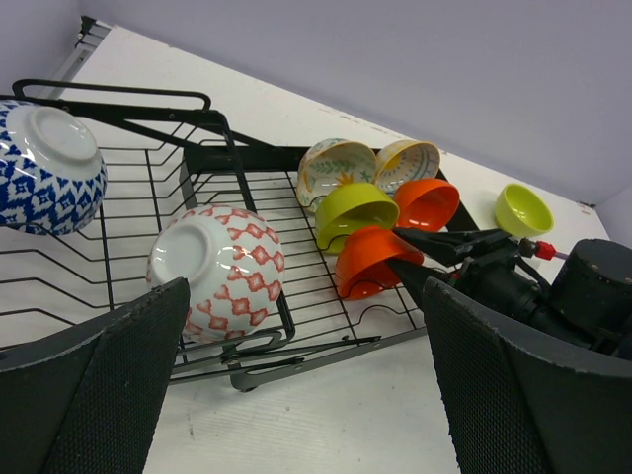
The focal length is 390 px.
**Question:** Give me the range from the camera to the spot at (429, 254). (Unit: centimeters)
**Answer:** 39

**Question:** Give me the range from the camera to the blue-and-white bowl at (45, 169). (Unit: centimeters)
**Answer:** 27

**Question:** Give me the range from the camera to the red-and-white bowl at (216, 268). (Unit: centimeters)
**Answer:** 26

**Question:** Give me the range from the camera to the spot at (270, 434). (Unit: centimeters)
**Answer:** 38

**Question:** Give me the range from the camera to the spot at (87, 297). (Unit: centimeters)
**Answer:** 38

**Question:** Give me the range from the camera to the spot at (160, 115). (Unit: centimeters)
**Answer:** 39

